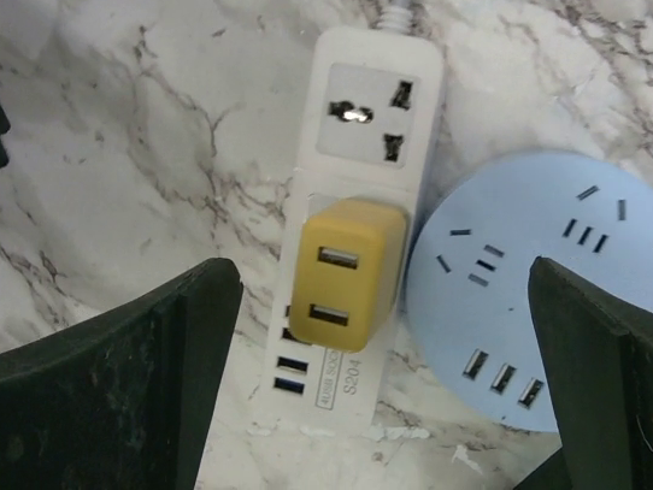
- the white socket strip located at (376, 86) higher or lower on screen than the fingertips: higher
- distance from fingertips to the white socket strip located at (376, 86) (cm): 7.5
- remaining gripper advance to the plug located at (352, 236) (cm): 0.9
